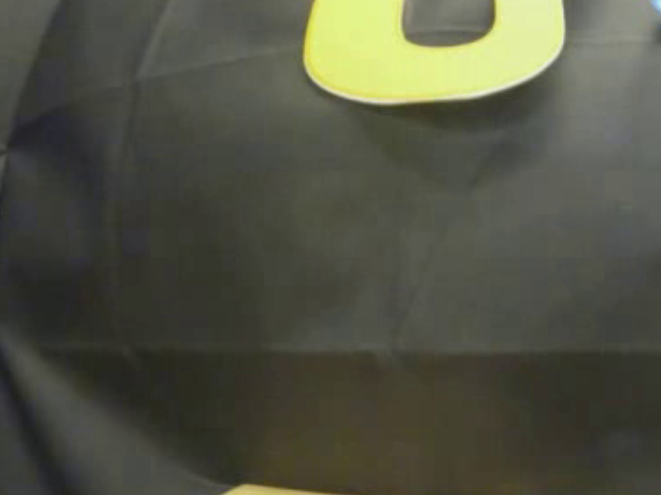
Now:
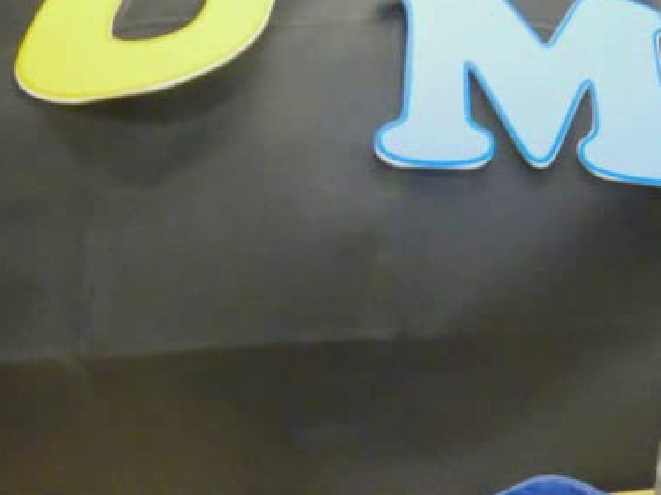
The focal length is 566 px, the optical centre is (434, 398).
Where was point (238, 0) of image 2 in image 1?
[527, 15]
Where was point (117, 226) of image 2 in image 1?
[437, 228]
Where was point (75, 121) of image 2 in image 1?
[383, 122]
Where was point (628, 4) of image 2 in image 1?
out of view
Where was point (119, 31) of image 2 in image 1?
[411, 36]
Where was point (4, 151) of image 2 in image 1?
[311, 146]
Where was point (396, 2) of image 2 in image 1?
out of view
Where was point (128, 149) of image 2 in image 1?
[442, 155]
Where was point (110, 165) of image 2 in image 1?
[425, 169]
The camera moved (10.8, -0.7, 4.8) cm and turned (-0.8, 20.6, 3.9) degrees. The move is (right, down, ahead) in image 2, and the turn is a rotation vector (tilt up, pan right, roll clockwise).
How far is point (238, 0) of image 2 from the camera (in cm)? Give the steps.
Same point in image 1: (527, 15)
Lens distortion: too large to triangulate
Estimated depth ≈ 46.4 cm
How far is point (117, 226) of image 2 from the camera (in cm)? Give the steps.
Same point in image 1: (437, 228)
Lens distortion: too large to triangulate
Estimated depth ≈ 49.0 cm
